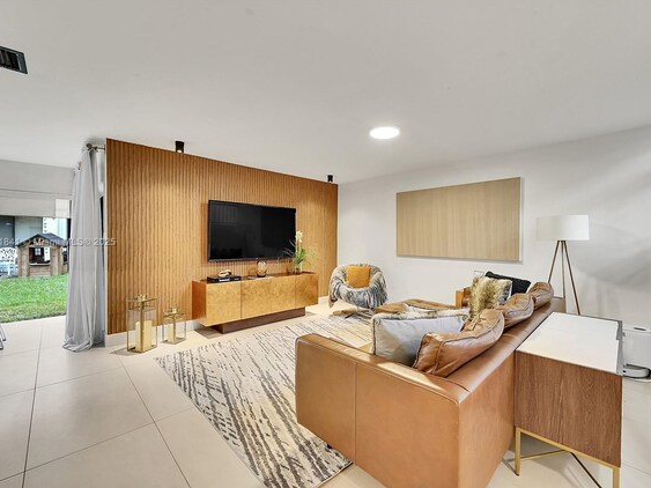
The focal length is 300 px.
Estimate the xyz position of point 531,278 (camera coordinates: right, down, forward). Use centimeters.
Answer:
(259, 43, 361)

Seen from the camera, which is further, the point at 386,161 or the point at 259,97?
the point at 386,161

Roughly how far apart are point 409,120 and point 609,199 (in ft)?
7.81

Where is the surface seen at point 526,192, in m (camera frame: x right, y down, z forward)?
(2.54, -0.65, 3.62)

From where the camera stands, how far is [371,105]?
251 centimetres

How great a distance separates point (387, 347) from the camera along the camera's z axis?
1.54 meters

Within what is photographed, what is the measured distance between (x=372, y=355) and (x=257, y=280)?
307 cm

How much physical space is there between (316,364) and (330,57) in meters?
1.88

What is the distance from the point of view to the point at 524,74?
1985 millimetres

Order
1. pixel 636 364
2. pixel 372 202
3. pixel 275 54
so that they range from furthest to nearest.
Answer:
pixel 372 202
pixel 636 364
pixel 275 54

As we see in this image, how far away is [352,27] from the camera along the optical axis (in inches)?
62.4

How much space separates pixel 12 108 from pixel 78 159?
5.96ft

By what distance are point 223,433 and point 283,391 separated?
0.61 meters

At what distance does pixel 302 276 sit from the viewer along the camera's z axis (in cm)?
487

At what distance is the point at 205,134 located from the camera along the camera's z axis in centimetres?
330

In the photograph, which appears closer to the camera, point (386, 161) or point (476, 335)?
point (476, 335)

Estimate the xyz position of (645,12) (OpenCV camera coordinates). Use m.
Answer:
(1.61, -1.16, 1.41)

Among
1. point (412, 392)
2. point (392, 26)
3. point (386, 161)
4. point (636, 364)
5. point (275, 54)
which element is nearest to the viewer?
point (412, 392)

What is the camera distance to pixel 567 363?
1456 millimetres

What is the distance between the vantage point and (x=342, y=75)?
2.06m

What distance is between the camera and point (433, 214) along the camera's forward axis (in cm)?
450

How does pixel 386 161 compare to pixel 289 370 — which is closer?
pixel 289 370

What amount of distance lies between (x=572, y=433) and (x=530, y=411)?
7.5 inches
